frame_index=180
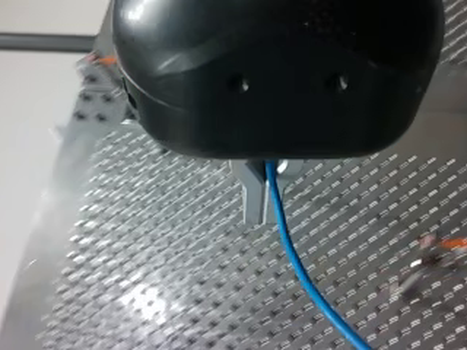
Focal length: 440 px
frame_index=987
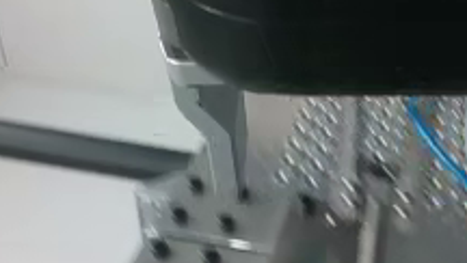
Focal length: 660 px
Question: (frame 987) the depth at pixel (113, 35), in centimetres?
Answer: That's 181.4 cm.

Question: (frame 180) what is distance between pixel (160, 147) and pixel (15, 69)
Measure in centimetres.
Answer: Straight line: 29.3 cm.

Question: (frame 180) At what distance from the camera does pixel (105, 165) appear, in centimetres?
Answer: 54.5 cm from the camera.

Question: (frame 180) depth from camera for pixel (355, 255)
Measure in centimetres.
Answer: About 45.8 cm.

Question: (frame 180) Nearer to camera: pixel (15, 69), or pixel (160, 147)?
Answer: Pixel (160, 147), it seems.

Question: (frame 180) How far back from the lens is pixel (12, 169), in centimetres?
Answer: Around 57.4 cm.

